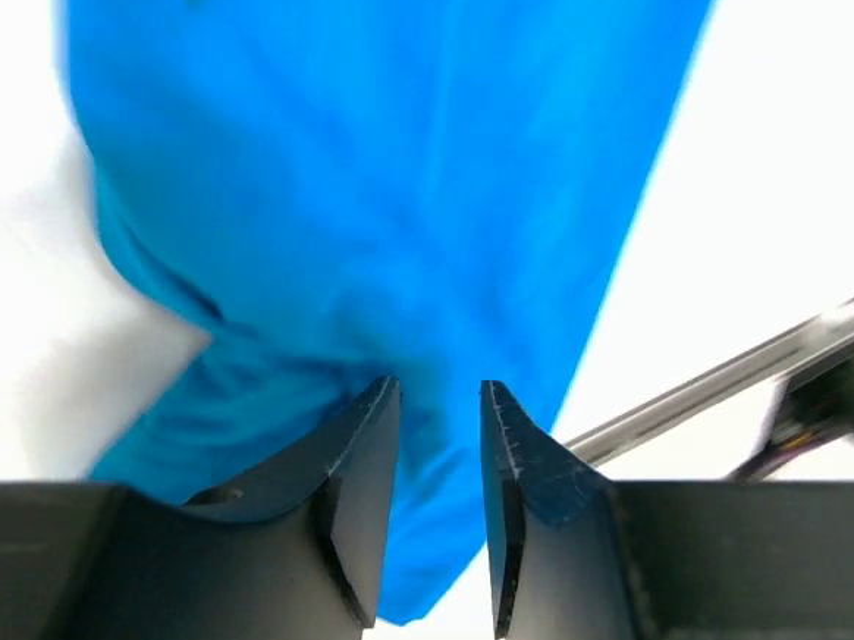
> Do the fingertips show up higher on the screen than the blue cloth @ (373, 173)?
No.
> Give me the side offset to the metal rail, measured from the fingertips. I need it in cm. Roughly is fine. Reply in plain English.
I need to move sideways to line up with the metal rail, and the move is 26 cm to the right.
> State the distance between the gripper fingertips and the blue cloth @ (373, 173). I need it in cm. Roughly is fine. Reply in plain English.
The gap between the jaw tips and the blue cloth is about 7 cm.
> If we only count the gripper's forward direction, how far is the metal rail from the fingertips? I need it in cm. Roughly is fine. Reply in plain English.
Depth-wise, along the approach, the metal rail lies in front of the fingers by 18 cm.
